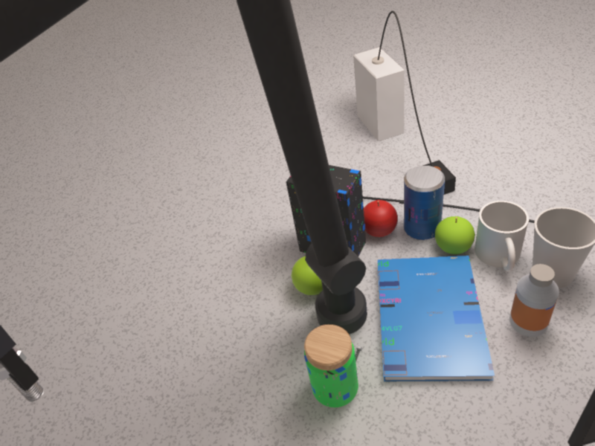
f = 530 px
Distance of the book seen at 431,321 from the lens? 80.0 cm.
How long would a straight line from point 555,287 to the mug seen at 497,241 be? 12.9 cm.
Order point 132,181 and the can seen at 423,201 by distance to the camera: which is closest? The can seen at 423,201.
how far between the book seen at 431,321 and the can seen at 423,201 19.6 cm.
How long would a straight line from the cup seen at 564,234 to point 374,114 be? 46.4 cm.
